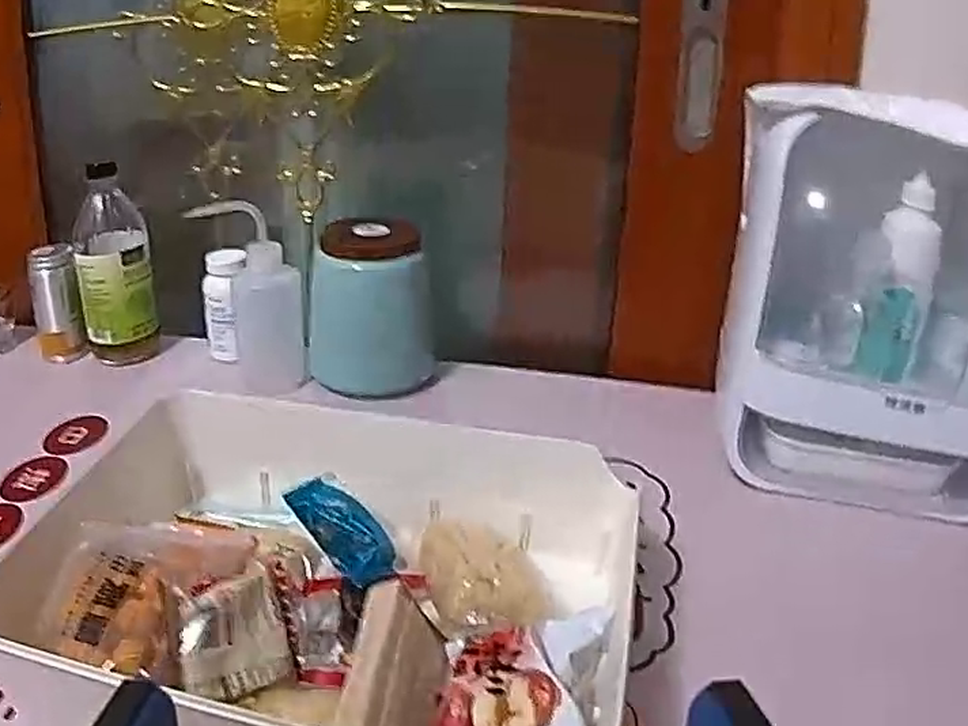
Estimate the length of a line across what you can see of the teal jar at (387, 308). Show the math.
Real span ≈ 10.0 cm
Endpoints: (310, 308), (430, 308)
Apparent span = 430 - 310 = 120 px
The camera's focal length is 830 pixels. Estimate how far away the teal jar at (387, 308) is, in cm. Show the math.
Depth = focal length × real span / apparent span = 830 × 10.0 / 120 = 69.2 cm
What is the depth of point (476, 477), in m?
0.513
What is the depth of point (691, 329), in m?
0.732
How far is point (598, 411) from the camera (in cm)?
70.0
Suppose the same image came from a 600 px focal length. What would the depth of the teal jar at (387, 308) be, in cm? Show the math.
Depth = focal length × real span / apparent span = 600 × 10.0 / 120 = 50.0 cm
